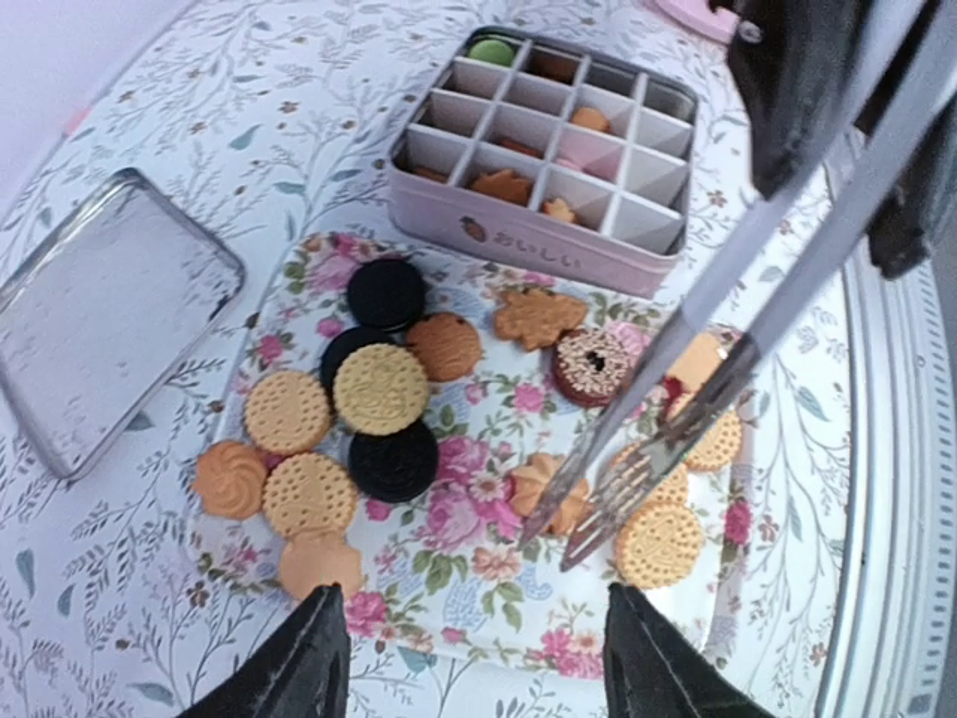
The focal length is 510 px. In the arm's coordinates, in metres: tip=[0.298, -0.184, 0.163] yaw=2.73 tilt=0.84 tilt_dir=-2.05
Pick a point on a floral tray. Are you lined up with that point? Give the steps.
Floral tray: pixel (450, 584)
Where the gripper would land if it went straight down: (456, 577)
Gap right in the picture: about -0.003 m
Gap up in the picture: about -0.003 m
Picture right, in the arm's axes = (cos(yaw), sin(yaw)) = (cos(2.73), sin(2.73)) = (-0.916, 0.400)
Picture up, in the arm's axes = (-sin(yaw), cos(yaw)) = (-0.400, -0.916)
Move = gap right * picture right + gap up * picture up = -0.003 * (-0.916, 0.400) + (-0.003) * (-0.400, -0.916) = (0.004, 0.002) m
Target = tip + move = (0.298, -0.184) + (0.004, 0.002) = (0.302, -0.182) m
Length of the move = sqrt(0.004^2 + 0.002^2) = 0.004 m
Lined up (within 0.02 m)? 0.004 < 0.02, so yes
